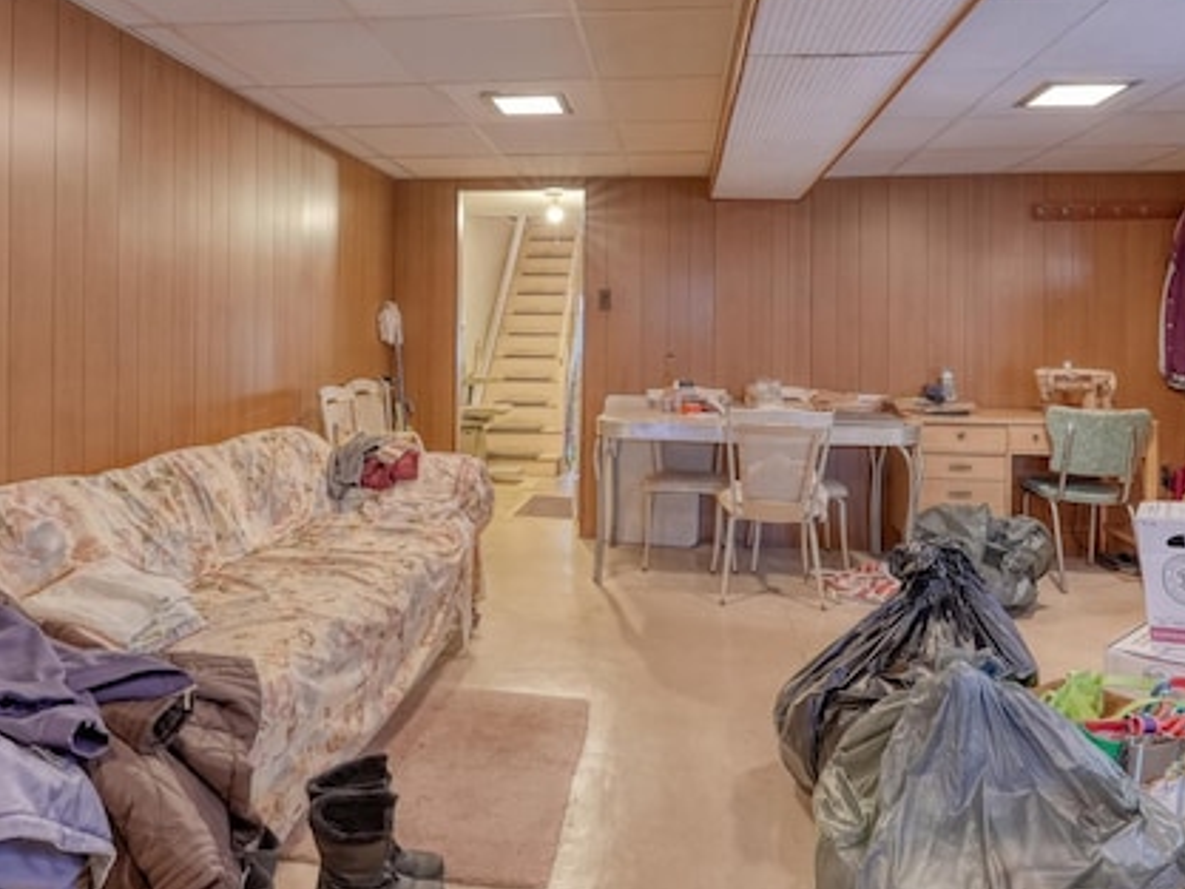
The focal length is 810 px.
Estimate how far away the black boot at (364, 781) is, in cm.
183.4
